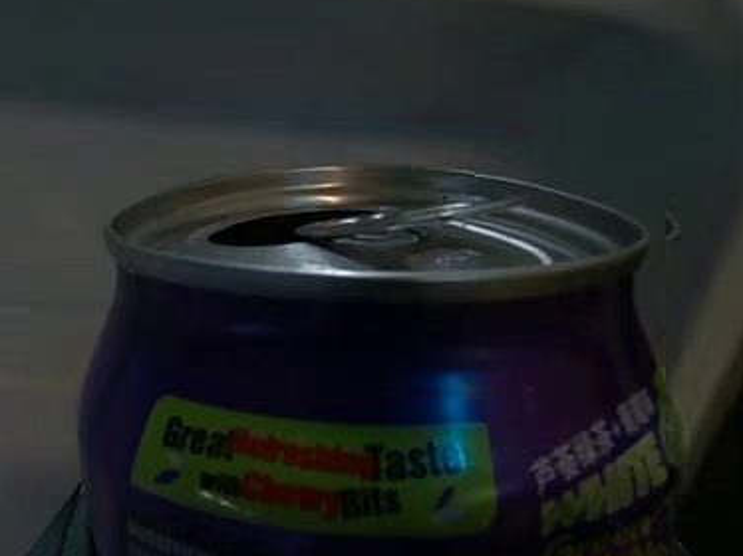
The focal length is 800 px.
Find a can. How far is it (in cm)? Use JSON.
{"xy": [378, 465], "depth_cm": 5.6}
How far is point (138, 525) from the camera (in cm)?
6.1
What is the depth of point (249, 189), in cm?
9.0
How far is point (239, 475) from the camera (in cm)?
5.7
